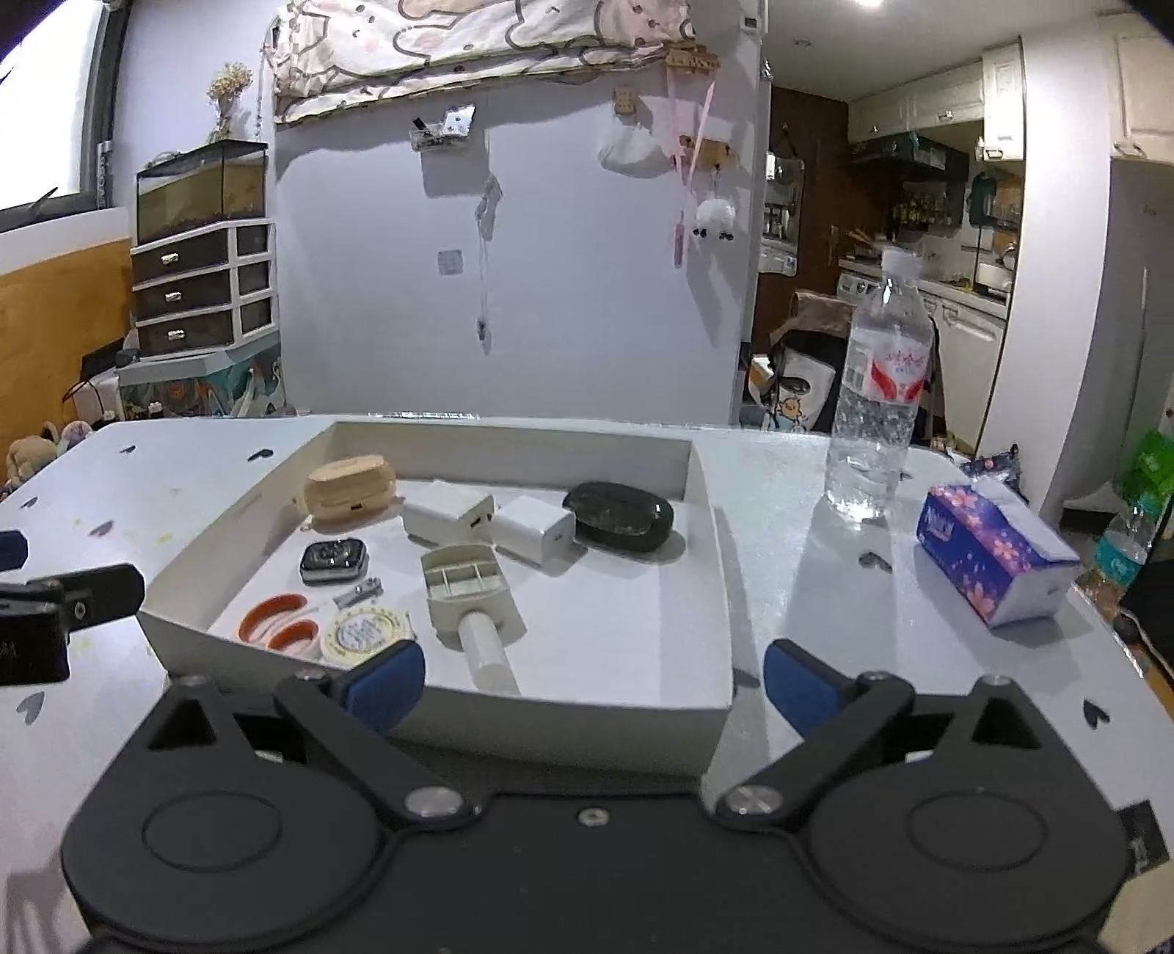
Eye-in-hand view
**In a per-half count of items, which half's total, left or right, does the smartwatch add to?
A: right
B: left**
B

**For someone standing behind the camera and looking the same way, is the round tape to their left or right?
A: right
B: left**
B

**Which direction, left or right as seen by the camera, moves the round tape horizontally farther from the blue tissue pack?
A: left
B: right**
A

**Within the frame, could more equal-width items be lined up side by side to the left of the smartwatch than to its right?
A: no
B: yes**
A

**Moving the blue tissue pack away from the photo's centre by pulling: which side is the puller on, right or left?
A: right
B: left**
A

